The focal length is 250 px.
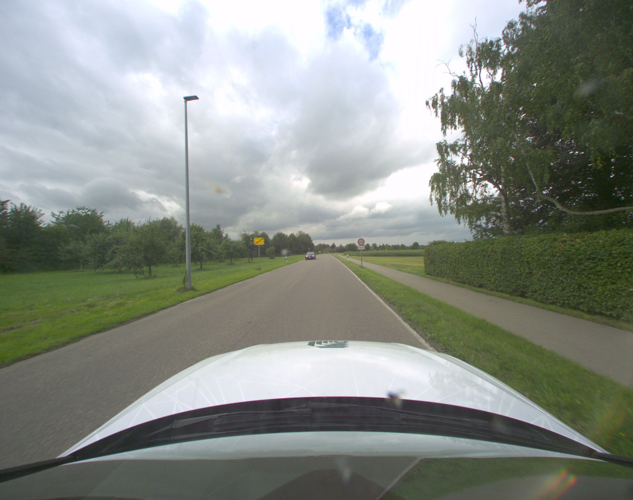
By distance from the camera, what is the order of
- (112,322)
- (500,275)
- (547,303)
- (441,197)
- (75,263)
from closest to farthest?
(112,322), (547,303), (500,275), (441,197), (75,263)

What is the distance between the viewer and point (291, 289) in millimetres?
9687

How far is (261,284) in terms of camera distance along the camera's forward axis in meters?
11.6

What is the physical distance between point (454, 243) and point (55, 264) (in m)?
56.6

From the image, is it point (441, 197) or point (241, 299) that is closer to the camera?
point (241, 299)

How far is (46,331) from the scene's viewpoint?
5618 mm

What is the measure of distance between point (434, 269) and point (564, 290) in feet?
30.2

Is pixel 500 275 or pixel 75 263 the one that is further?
pixel 75 263

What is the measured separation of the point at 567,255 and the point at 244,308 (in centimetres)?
968

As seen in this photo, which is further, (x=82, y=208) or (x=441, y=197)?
(x=82, y=208)

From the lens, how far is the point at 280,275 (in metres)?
15.7

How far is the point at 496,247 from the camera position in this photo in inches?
416

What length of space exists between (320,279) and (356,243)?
930cm

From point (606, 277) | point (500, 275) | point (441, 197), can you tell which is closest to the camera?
point (606, 277)

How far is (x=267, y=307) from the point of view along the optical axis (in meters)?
6.65

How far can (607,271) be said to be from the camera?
611cm

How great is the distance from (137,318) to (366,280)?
8557mm

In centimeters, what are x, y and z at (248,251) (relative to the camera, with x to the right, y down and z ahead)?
(-1356, 22, 4999)

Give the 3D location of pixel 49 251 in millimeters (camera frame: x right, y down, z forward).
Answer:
(-42413, 154, 40524)

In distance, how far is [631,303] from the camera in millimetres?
5621

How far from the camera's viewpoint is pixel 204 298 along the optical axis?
8.51 metres

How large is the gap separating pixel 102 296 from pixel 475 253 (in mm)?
16351

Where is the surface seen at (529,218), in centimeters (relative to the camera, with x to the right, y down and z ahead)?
(1223, -177, 1362)
